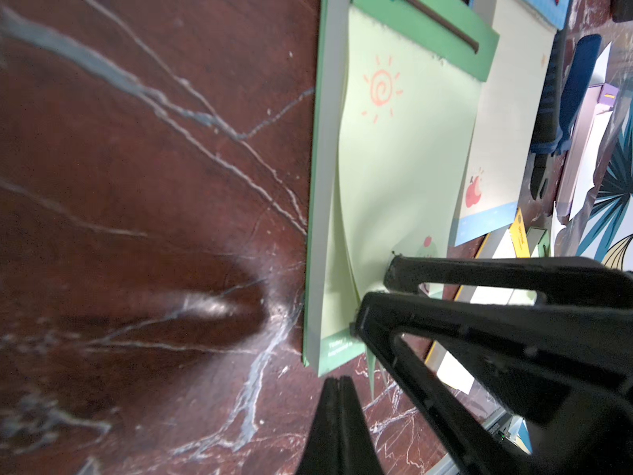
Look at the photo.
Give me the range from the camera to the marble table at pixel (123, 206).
0.072 m
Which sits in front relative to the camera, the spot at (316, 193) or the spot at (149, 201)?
the spot at (149, 201)
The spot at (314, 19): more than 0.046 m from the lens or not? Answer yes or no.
yes
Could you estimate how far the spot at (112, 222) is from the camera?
0.072 m
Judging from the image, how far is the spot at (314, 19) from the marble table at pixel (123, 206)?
0.079 m
